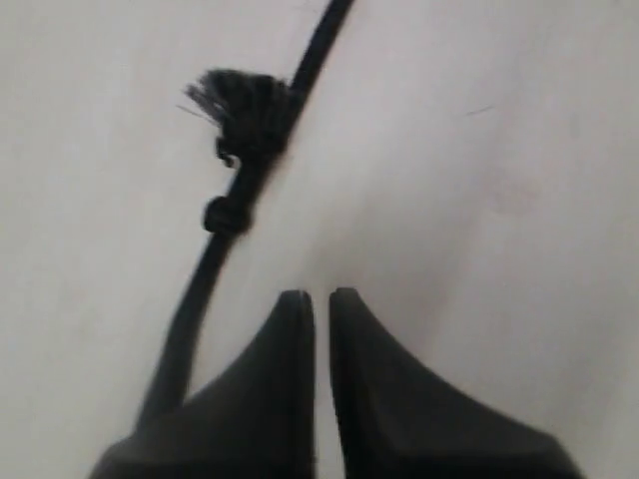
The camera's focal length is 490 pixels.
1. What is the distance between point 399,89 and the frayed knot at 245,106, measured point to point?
Straight line: 66 mm.
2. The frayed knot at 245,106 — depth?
Maybe 204 mm.
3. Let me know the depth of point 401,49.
I'd say 210 mm.
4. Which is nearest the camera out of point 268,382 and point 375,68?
The nearer one is point 268,382.
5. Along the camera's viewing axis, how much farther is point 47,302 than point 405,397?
Just about 158 mm.
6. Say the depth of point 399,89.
Somewhere near 210 mm.
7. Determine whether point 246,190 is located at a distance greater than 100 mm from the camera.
Yes.
